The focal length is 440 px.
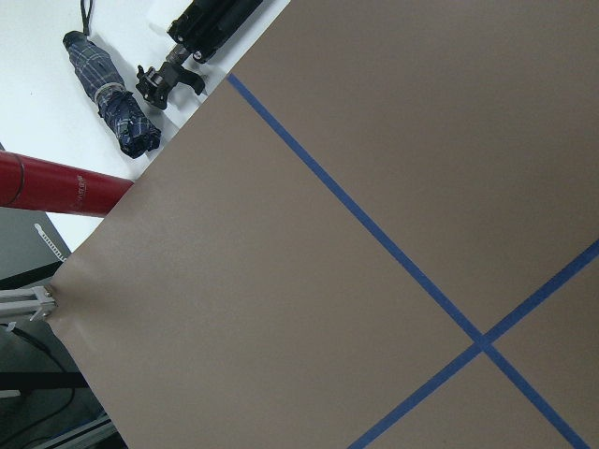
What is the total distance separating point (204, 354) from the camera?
19.69 inches

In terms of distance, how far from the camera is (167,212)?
1.736 ft

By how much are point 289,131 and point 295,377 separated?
0.267 meters

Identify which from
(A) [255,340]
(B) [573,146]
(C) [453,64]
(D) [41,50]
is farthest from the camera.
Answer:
(D) [41,50]

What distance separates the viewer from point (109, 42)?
70.1cm

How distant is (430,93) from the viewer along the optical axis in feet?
1.423

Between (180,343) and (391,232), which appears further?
(180,343)

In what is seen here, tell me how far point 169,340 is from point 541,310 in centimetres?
39.7

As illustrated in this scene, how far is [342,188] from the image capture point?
45.8cm

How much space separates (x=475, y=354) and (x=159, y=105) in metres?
0.516

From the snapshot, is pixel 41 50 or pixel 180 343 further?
pixel 41 50

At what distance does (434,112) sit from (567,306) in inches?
8.48

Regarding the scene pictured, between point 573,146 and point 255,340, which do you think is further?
point 255,340

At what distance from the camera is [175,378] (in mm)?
511

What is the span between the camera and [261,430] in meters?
0.471

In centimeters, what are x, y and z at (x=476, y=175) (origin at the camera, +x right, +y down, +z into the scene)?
(16.8, -4.9, 41.4)

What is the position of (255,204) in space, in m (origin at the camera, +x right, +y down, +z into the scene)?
(-0.051, -0.026, 0.491)

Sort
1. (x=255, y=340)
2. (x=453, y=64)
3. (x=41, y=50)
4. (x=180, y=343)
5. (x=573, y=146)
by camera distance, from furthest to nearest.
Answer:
(x=41, y=50), (x=180, y=343), (x=255, y=340), (x=453, y=64), (x=573, y=146)

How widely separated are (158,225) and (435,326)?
0.338 metres

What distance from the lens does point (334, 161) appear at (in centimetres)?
46.2

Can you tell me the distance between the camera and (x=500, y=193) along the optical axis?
1.333 ft

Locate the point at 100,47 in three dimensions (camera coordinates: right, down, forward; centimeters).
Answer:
(-32.5, -29.3, 70.7)

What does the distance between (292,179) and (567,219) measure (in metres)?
0.267
